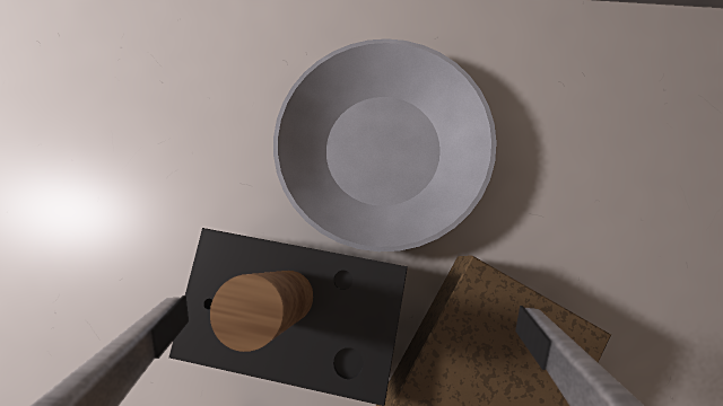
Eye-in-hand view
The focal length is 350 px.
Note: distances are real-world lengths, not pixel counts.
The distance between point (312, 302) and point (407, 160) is 0.117 metres.
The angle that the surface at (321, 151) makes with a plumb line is 63 deg.
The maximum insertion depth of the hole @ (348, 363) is 0.003 metres.
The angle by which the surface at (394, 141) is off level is 0 deg.
